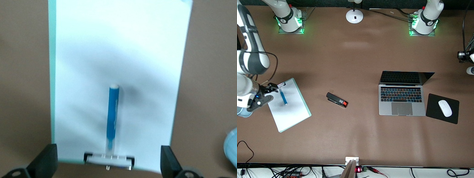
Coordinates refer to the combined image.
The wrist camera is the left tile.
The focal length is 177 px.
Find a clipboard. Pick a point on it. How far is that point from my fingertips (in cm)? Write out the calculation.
Where the fingertips would meet: at (110, 149), depth ≈ 16.4 cm
Clipboard: at (118, 75), depth ≈ 29.7 cm
Ahead = object depth − fingertip depth = 29.7 − 16.4 = 13.3 cm
Right of the fingertips ≈ 0.6 cm
Down from the fingertips ≈ -7.6 cm
Distance = √(ahead² + right² + down²) = √(13.3² + 0.6² + (-7.6)²) = 15.3 cm
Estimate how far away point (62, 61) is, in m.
0.298
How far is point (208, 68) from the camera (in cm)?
28.7
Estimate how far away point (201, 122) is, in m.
0.308
